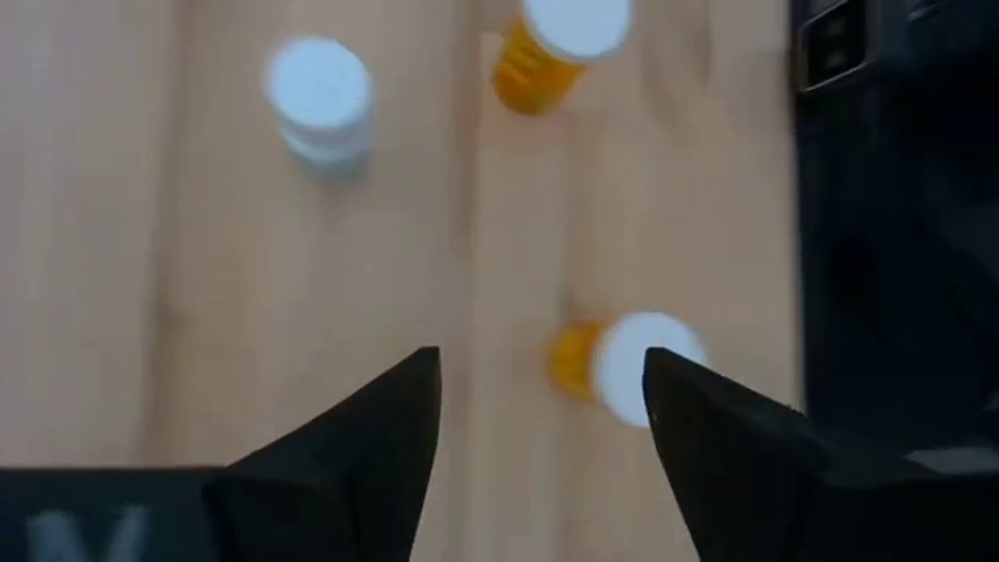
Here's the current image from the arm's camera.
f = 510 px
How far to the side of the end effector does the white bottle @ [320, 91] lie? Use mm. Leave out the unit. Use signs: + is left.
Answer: +73
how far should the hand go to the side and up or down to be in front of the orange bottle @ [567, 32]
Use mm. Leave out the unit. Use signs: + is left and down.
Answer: (-15, -82)
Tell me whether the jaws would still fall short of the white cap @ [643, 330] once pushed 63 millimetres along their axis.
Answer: yes
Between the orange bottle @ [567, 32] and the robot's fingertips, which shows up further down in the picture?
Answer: the robot's fingertips
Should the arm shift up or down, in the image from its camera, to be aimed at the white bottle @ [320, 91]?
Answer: up
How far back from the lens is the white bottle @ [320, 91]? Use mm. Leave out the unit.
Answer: 173
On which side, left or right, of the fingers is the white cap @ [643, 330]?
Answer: right
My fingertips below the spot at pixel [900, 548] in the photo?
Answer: no
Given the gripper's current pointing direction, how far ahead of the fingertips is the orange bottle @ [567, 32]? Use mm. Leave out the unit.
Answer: 123
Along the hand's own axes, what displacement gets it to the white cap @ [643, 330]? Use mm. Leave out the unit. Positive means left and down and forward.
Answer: (-48, +33, +95)
